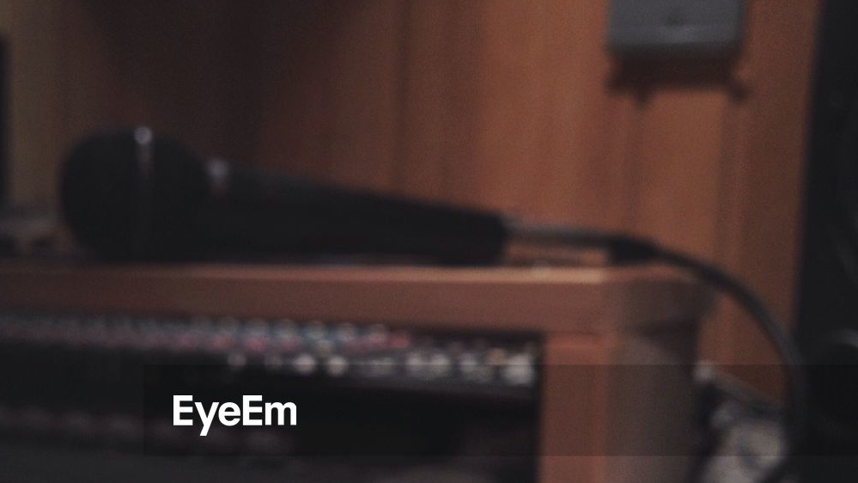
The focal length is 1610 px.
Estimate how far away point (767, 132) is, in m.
0.825
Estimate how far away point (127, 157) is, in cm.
55.8
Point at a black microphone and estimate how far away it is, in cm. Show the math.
Pixel: (249, 212)
Opposite edges: (61, 189), (503, 241)
Size in the image = √((503 − 61)² + (241 − 189)²) = 445 px
Real size ≈ 16.0 cm
Depth = focal length × real size / size in the image = 1610 × 16.0 / 445 = 57.9 cm
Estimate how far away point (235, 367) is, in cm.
56.2
